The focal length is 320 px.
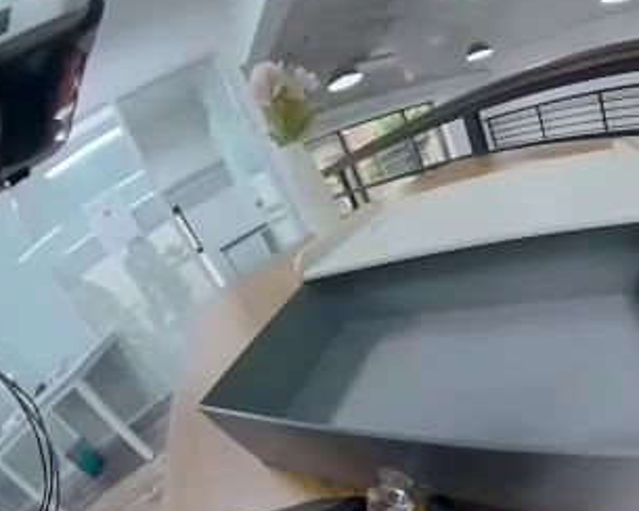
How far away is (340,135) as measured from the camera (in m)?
7.186

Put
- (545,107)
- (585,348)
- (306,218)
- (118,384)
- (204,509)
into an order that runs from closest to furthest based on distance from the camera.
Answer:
(585,348), (204,509), (306,218), (118,384), (545,107)

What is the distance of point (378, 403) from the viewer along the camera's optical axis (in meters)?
0.169

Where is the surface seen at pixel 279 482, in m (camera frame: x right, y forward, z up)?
(-0.033, 0.175, -0.144)

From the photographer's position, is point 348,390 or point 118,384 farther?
point 118,384

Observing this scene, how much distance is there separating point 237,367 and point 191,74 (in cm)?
373.3

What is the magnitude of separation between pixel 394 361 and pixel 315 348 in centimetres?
7.6

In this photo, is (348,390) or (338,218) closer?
(348,390)

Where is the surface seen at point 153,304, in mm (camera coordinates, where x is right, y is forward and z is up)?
(-1549, 2903, -394)

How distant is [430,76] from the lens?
20.988 ft

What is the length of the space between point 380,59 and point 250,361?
6.726m

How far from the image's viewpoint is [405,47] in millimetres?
5852

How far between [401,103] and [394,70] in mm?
1509

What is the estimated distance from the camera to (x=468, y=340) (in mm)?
183

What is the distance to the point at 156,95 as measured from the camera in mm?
3128

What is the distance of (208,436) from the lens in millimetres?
270

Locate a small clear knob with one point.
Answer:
[390, 486]

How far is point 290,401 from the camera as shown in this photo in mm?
210
